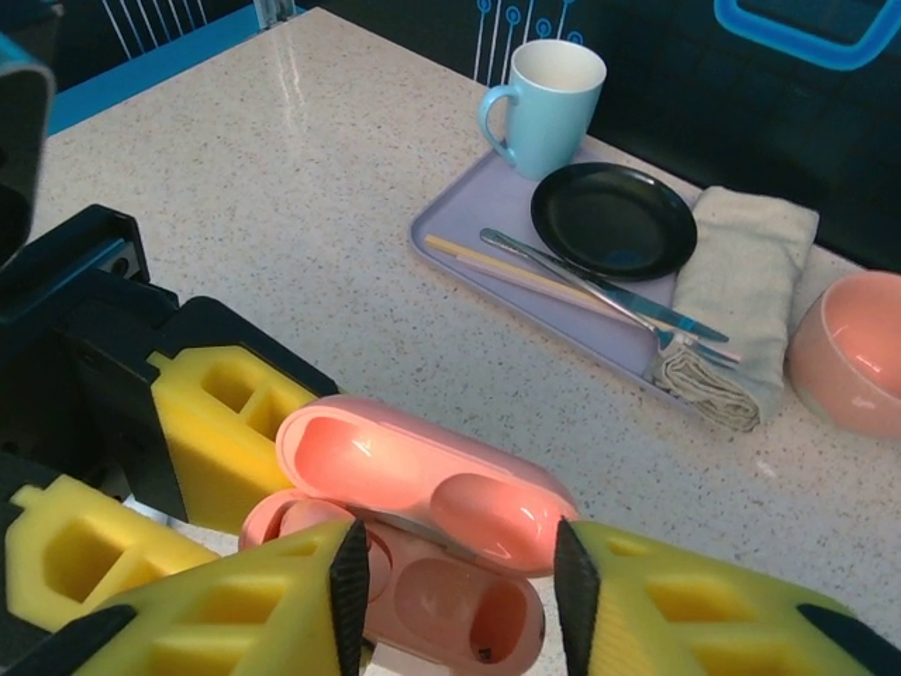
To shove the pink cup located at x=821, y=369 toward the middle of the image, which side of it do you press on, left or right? right
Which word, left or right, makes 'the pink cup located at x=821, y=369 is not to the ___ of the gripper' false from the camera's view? right
